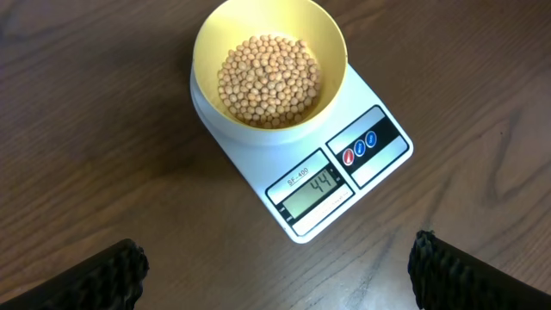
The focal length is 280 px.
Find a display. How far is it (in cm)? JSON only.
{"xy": [299, 201], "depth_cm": 25.9}
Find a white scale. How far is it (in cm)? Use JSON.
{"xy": [331, 166], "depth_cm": 26.6}
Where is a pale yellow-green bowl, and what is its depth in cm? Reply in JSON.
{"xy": [295, 20], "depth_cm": 24.5}
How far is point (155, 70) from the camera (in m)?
0.30
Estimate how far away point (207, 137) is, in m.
0.29
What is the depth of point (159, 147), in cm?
28.5
